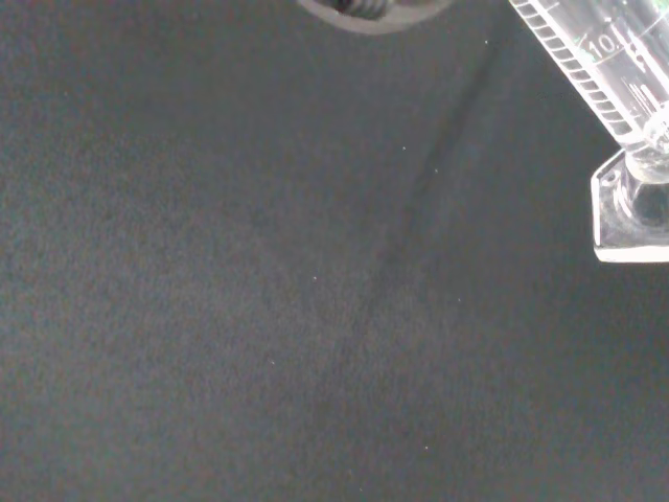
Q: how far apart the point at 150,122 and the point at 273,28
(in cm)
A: 6.2 centimeters
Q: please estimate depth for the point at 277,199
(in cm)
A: 27.4 centimeters
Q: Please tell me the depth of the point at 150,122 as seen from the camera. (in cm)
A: 25.5 centimeters
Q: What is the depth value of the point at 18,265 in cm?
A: 25.5 centimeters
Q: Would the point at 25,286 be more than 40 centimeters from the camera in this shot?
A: No
